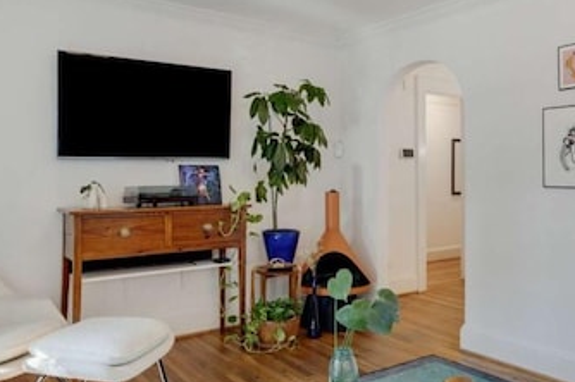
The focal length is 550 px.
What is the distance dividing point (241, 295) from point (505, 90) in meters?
2.25

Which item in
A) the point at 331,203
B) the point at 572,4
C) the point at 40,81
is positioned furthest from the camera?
the point at 331,203

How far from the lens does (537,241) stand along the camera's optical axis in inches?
125

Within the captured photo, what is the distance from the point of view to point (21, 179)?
3.45 metres

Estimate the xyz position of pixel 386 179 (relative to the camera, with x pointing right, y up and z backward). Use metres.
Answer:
(0.82, 0.09, -4.43)

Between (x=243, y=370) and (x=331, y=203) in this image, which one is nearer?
(x=243, y=370)

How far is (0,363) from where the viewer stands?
8.10 feet

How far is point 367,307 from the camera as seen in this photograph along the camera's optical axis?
1.74 m

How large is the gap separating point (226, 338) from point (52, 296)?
1175mm

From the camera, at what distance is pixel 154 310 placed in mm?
3945

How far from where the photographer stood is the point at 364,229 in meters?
4.60

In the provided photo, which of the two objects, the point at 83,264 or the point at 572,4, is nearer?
the point at 572,4

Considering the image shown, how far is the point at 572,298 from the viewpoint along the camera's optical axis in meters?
2.99

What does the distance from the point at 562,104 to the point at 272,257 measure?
2.25 m

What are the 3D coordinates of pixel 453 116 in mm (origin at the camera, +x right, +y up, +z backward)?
(2273, 1021, -7269)

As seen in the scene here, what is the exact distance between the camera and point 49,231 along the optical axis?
354 centimetres

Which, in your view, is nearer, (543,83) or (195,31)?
(543,83)

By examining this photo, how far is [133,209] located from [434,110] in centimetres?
472

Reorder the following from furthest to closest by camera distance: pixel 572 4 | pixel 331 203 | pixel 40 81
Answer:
pixel 331 203 → pixel 40 81 → pixel 572 4

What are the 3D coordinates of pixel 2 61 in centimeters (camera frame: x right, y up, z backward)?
(-166, 77, -337)

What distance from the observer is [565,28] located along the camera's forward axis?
2.97 metres

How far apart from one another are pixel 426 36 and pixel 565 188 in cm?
152

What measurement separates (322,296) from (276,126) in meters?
1.35
